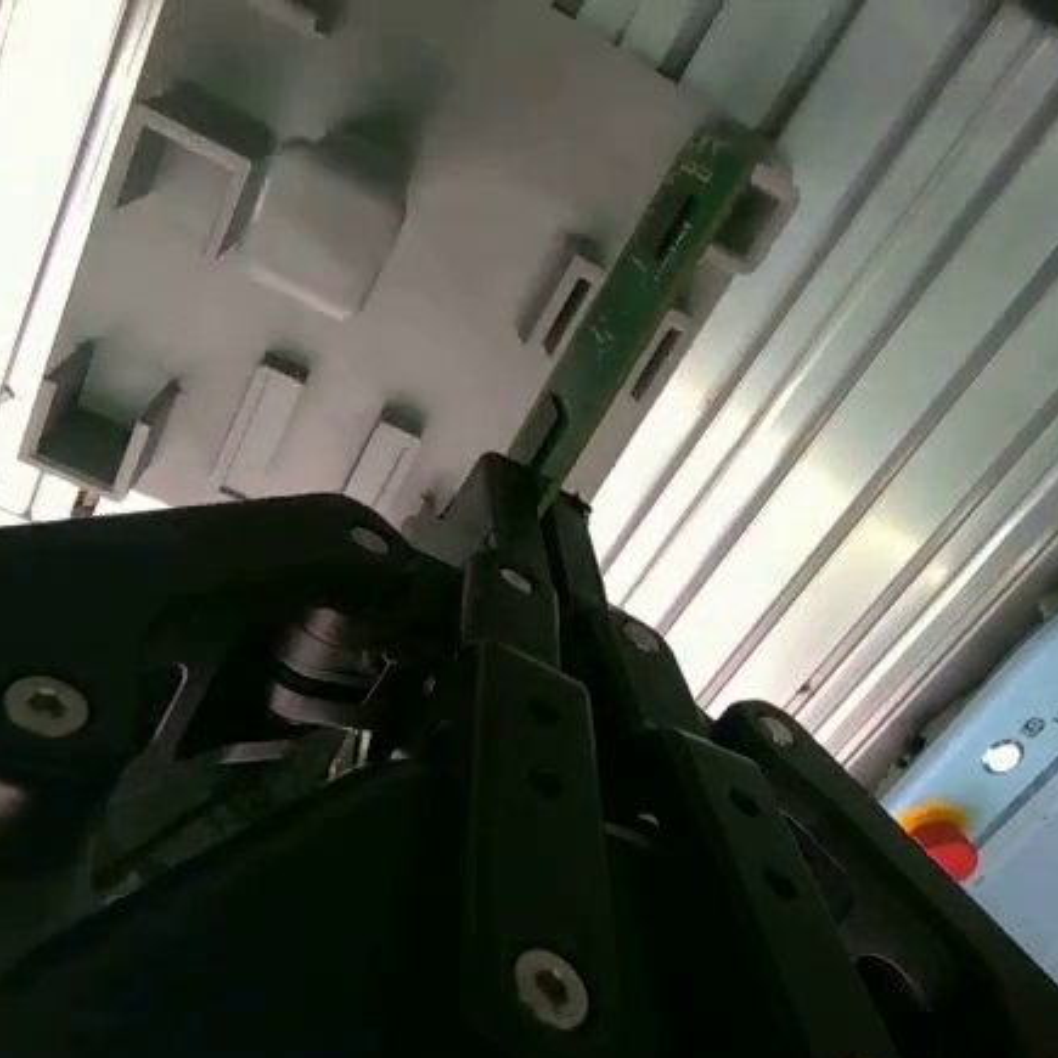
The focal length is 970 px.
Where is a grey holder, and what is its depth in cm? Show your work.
Pixel: (79, 443)
Edges: (39, 393), (154, 444)
Size in pixels = √((154 − 39)² + (444 − 393)²) = 126 px
True size ≈ 4.1 cm
Depth = focal length × true size ÷ size in pixels = 970 × 4.1 ÷ 126 = 31.6 cm
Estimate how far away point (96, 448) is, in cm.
34.6
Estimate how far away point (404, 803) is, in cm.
8.3
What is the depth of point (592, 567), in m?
0.143
